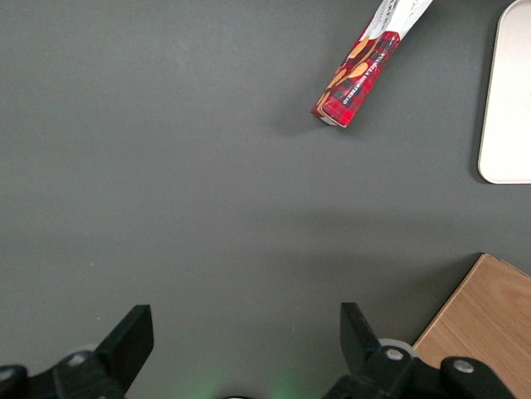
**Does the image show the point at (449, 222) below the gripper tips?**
no

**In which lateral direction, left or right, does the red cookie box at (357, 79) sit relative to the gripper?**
right

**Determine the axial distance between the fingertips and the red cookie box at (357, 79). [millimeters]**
261 mm

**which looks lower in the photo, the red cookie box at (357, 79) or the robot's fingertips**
the robot's fingertips

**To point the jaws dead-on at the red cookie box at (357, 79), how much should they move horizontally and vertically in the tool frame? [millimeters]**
right 123 mm / up 164 mm

